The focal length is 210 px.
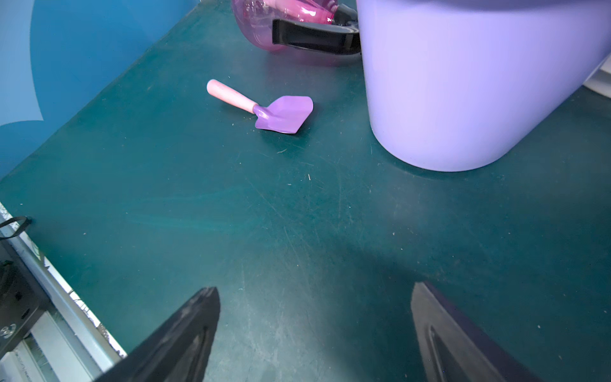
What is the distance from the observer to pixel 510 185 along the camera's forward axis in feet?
0.707

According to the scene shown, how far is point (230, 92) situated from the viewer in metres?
0.345

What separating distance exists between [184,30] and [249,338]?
0.741 m

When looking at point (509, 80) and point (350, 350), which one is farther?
point (350, 350)

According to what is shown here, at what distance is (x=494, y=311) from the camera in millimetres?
171

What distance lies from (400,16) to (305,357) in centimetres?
24.9

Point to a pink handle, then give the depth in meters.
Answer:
(232, 96), 0.344 meters

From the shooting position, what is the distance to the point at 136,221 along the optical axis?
0.295 metres

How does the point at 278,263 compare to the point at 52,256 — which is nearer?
the point at 278,263

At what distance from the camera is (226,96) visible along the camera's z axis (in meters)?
0.348

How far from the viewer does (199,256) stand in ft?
0.819

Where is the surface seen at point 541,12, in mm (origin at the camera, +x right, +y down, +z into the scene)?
(111, -74, 100)

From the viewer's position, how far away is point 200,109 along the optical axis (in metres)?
0.393

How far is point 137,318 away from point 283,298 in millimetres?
162

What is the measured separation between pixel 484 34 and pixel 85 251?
0.458m

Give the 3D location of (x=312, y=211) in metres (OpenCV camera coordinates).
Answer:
(0.009, 0.031, 0.246)

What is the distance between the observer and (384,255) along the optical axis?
0.208 metres

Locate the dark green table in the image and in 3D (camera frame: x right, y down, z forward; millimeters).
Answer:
[231,215], at (-92, 38, 267)

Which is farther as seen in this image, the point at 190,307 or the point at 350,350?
the point at 350,350
